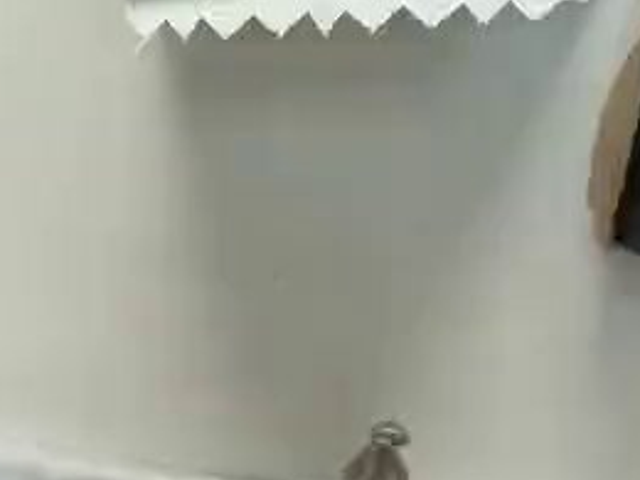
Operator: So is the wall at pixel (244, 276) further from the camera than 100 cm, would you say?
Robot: No
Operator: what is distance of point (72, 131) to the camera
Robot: 51.7 cm
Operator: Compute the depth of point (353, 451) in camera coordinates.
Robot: 53.3 cm
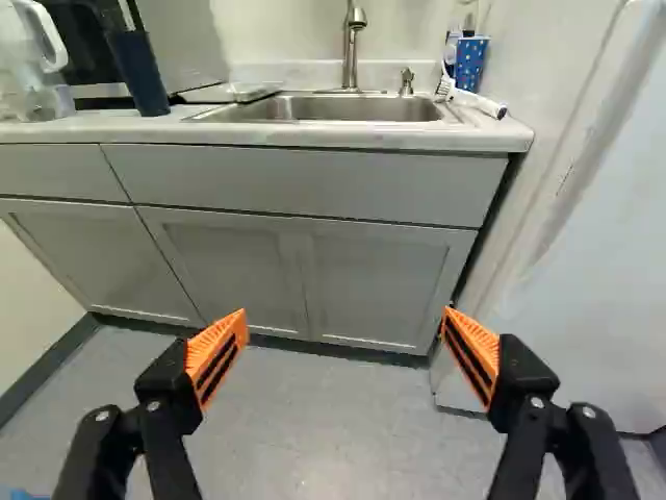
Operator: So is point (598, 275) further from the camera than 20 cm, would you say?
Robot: Yes
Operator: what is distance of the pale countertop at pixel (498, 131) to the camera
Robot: 44.8 cm
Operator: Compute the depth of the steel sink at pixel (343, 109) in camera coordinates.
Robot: 86.8 cm
